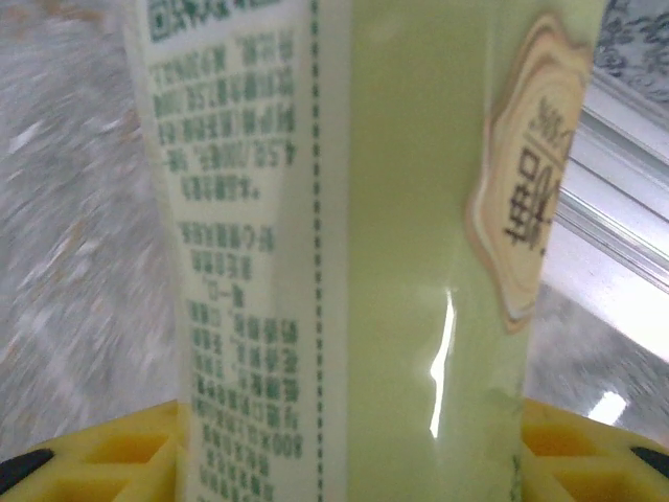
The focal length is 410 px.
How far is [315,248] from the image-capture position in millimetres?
50

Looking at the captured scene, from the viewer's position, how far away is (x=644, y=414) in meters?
0.117

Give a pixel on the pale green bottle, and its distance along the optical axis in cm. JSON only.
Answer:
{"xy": [397, 209], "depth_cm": 5.0}

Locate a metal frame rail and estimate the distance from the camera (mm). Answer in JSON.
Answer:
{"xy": [618, 200], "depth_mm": 125}

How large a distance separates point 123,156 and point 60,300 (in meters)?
0.050

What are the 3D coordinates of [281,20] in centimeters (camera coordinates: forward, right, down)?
(4.6, -0.6, -2.6)

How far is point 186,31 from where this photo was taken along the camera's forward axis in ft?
0.172

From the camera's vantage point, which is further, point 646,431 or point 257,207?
point 646,431

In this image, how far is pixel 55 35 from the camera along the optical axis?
0.121m

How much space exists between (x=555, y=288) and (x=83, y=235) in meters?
0.145

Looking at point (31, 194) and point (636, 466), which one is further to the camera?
point (31, 194)

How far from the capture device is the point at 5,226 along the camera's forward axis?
0.413 feet

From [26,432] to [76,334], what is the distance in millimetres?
38

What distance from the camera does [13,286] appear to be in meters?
0.127

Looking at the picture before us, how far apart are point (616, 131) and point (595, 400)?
83 millimetres

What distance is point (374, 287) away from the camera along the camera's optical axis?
0.051m

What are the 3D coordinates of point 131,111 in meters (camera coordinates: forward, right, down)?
(0.121, -0.061, -0.042)

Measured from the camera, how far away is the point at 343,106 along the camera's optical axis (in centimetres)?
4.7
